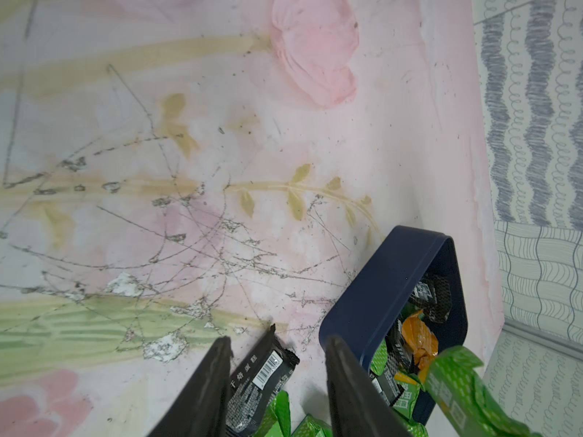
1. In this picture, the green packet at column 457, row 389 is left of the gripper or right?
Right!
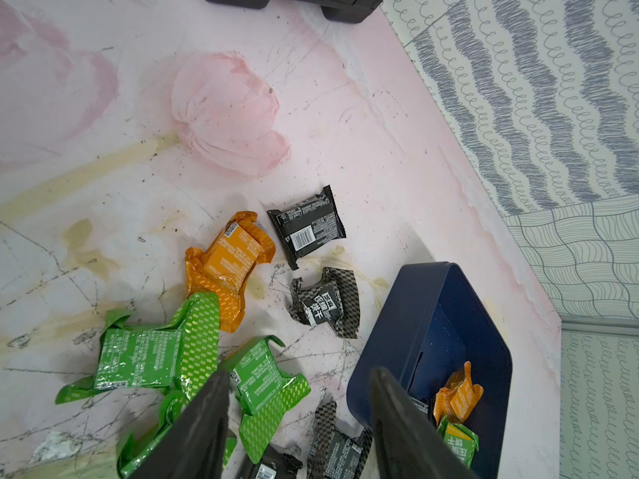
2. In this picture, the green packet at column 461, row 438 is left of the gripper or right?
Right!
